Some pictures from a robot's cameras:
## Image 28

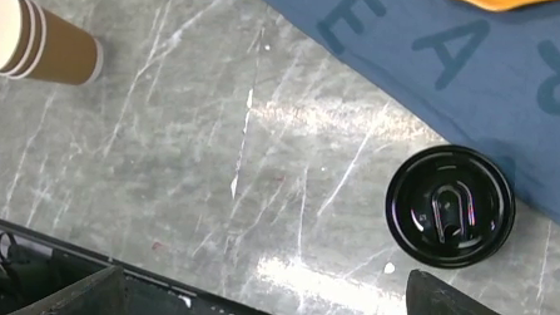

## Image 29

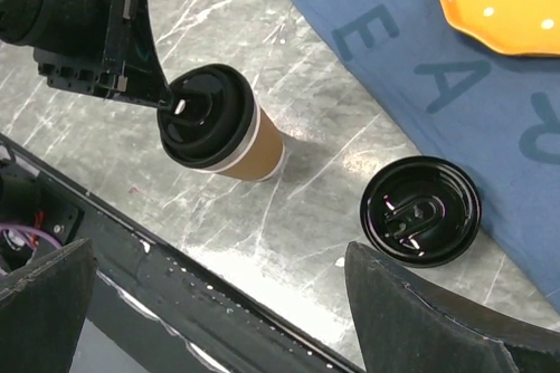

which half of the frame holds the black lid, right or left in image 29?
Right.
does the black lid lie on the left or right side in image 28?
Right.
